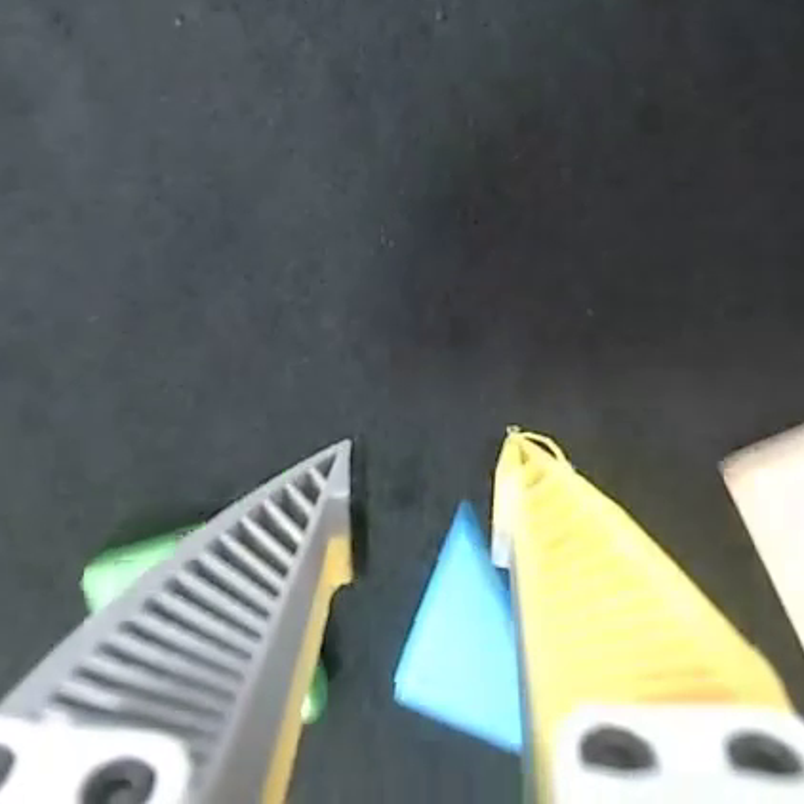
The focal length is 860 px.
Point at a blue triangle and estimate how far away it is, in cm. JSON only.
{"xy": [460, 675], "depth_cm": 13.9}
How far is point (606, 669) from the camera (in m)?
0.087
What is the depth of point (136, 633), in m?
0.089
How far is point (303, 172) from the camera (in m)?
0.138
